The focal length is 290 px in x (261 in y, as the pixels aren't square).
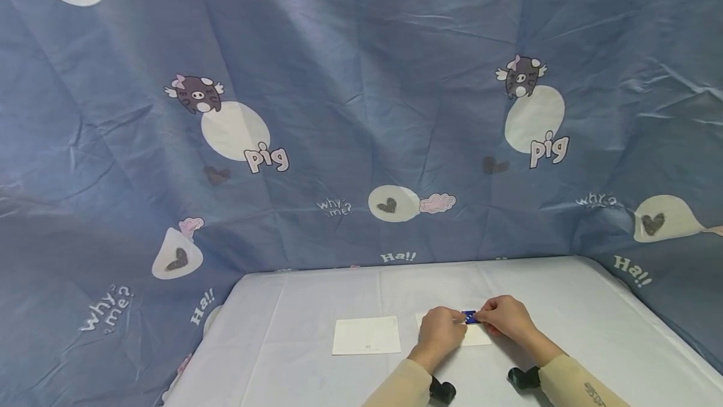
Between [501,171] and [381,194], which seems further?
[381,194]

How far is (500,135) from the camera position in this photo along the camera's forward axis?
54.4 centimetres

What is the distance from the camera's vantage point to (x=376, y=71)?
516mm

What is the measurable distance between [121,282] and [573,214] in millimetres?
926

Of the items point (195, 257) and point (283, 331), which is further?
point (283, 331)

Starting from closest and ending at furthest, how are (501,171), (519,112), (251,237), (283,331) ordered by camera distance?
(519,112) → (501,171) → (283,331) → (251,237)

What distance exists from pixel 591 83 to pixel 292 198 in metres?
0.668

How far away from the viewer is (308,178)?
0.661 metres

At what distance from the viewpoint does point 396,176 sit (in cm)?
63.9

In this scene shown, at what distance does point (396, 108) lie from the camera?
0.554m

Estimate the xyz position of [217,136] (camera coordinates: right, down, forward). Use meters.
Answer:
(-0.299, -0.154, 0.594)

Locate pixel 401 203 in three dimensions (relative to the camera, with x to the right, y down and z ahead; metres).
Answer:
(0.095, 0.000, 0.679)

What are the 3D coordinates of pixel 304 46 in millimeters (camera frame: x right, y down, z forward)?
(-97, -295, 481)

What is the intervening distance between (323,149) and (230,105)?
20.5 centimetres

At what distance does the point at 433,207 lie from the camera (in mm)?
676

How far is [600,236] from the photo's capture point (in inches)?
27.33

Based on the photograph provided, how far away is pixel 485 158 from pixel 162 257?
25.56 inches

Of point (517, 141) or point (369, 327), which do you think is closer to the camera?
point (517, 141)

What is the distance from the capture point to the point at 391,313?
68.2cm

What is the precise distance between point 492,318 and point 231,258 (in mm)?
646

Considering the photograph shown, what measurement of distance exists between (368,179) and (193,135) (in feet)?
1.234

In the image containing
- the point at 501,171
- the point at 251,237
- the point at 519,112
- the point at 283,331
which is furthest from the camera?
the point at 251,237

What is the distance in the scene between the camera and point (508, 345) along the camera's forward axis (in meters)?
0.579
